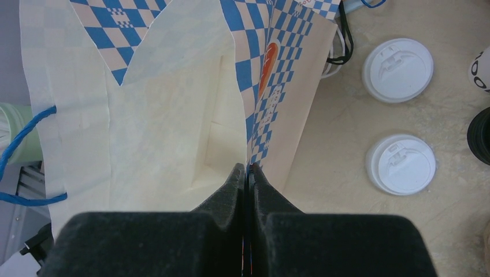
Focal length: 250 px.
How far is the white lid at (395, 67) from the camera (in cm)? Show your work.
Actual span ~ 8.8 cm
Endpoints: (375, 48), (420, 92)
Apparent span = sqrt((420 - 375)**2 + (92 - 48)**2) = 63 px
Distance = focal length * actual span / apparent span = 250 * 8.8 / 63 = 34.9 cm
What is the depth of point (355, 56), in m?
0.390
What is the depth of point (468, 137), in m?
0.349
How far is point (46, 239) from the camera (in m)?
0.400
